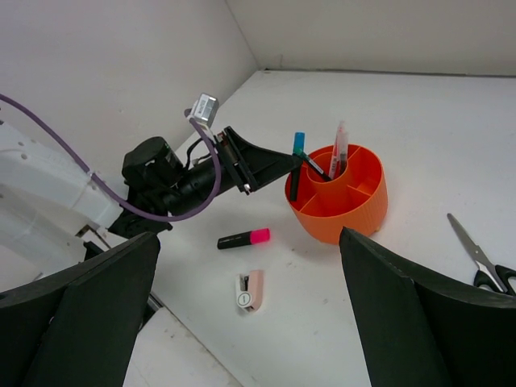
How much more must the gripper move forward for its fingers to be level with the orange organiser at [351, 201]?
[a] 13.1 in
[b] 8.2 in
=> [b] 8.2 in
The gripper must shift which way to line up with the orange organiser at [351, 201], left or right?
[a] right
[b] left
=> [a] right
